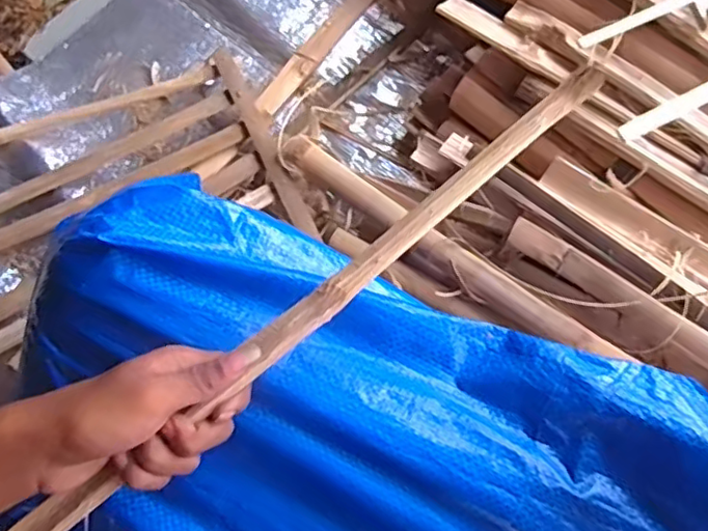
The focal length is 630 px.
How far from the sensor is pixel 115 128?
0.74m

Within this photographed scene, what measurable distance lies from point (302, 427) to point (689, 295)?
1.153ft

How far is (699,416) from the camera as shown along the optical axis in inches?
15.94

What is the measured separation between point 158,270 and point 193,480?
140 millimetres

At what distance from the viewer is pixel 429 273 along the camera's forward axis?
0.64m

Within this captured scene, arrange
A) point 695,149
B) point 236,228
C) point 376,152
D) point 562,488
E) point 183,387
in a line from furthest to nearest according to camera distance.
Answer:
1. point 376,152
2. point 695,149
3. point 236,228
4. point 562,488
5. point 183,387

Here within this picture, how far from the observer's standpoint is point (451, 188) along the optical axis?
39.5 centimetres

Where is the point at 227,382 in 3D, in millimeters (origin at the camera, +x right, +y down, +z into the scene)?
(-73, 67, 366)

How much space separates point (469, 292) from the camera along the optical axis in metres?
0.61

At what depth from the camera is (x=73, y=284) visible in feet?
1.40

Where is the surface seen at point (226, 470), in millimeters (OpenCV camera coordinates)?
(-83, 134, 415)

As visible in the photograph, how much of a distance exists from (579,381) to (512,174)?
243mm

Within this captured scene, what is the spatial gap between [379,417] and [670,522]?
189 mm

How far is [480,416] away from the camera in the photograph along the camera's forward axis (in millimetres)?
421

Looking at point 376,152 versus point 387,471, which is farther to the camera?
point 376,152

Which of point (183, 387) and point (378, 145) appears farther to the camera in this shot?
point (378, 145)

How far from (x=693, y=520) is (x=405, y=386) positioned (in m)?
0.19

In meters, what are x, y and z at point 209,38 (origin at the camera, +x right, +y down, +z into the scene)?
(-0.177, -0.277, 0.771)

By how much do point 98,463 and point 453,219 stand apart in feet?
1.36

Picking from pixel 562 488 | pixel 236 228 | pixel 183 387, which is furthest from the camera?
pixel 236 228

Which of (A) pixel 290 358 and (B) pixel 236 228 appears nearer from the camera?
(A) pixel 290 358

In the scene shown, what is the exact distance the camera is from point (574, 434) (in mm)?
410

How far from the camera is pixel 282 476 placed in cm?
41.0
